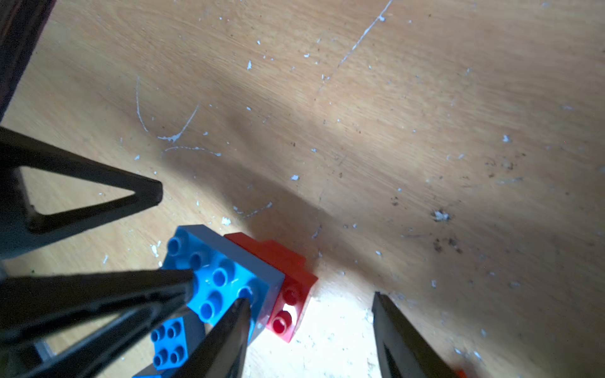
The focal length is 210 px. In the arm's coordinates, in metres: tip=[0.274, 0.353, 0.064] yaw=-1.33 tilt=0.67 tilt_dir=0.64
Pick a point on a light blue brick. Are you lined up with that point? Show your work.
Light blue brick: pixel (234, 274)
Where the gripper would land if lowered vertically: (329, 278)
Error right in the picture: about -0.036 m
Error up in the picture: about 0.012 m
Picture right, in the arm's axes = (cos(yaw), sin(yaw)) = (cos(-1.33), sin(-1.33)) = (0.238, -0.971)
Picture up, in the arm's axes = (-sin(yaw), cos(yaw)) = (0.971, 0.238)
Move = error right * picture right + error up * picture up = -0.036 * (0.238, -0.971) + 0.012 * (0.971, 0.238) = (0.003, 0.038) m
Target = tip + move = (0.274, 0.353) + (0.003, 0.038) = (0.277, 0.391) m
Length of the move = sqrt(0.003^2 + 0.038^2) = 0.038 m
Lined up (within 0.02 m)? 0.038 >= 0.02, so no
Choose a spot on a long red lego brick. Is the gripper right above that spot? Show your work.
Long red lego brick: pixel (293, 309)
Where the gripper would land if lowered vertically: (329, 278)
Error right in the picture: about -0.012 m
Error up in the picture: about -0.006 m
Picture right, in the arm's axes = (cos(yaw), sin(yaw)) = (cos(-1.33), sin(-1.33)) = (0.238, -0.971)
Picture up, in the arm's axes = (-sin(yaw), cos(yaw)) = (0.971, 0.238)
Move = error right * picture right + error up * picture up = -0.012 * (0.238, -0.971) + (-0.006) * (0.971, 0.238) = (-0.009, 0.010) m
Target = tip + move = (0.274, 0.353) + (-0.009, 0.010) = (0.265, 0.363) m
Length of the move = sqrt((-0.009)^2 + 0.010^2) = 0.013 m
Lined up (within 0.02 m)? 0.013 < 0.02, so yes
